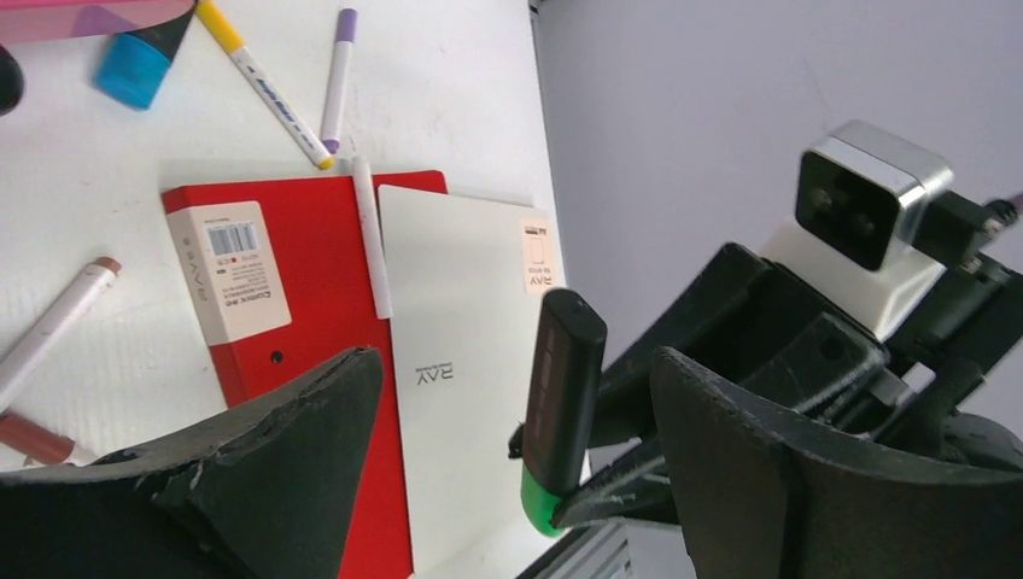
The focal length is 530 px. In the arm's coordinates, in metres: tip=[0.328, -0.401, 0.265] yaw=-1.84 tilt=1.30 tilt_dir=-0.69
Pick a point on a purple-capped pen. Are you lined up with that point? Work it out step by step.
Purple-capped pen: at (339, 109)
Spot straight below the gripper: (513, 359)
Error right in the image ~ 0.095 m, after correcting for the viewing angle (in raw pixels, the point is left of the landing spot)
Error up in the image ~ 0.201 m
Image right, in the arm's axes = (cos(yaw), sin(yaw)) = (cos(-1.84), sin(-1.84)) = (-0.266, -0.964)
Image up, in the arm's axes = (-sin(yaw), cos(yaw)) = (0.964, -0.266)
Move = error right * image right + error up * image up = 0.095 * (-0.266, -0.964) + 0.201 * (0.964, -0.266) = (0.168, -0.145) m
Target = tip + move = (0.328, -0.401) + (0.168, -0.145) = (0.496, -0.546) m
Distance to move = sqrt(0.168**2 + (-0.145)**2) = 0.222 m
Lined up (within 0.02 m)? 0.222 >= 0.02, so no
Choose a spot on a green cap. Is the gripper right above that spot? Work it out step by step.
Green cap: at (542, 501)
Spot straight below the gripper: (513, 359)
Error right in the image ~ 0.037 m
Error up in the image ~ -0.046 m
Image right, in the arm's axes = (cos(yaw), sin(yaw)) = (cos(-1.84), sin(-1.84)) = (-0.266, -0.964)
Image up, in the arm's axes = (-sin(yaw), cos(yaw)) = (0.964, -0.266)
Move = error right * image right + error up * image up = 0.037 * (-0.266, -0.964) + (-0.046) * (0.964, -0.266) = (-0.054, -0.023) m
Target = tip + move = (0.328, -0.401) + (-0.054, -0.023) = (0.274, -0.424) m
Distance to move = sqrt((-0.054)**2 + (-0.023)**2) = 0.059 m
Lined up (within 0.02 m)? 0.059 >= 0.02, so no
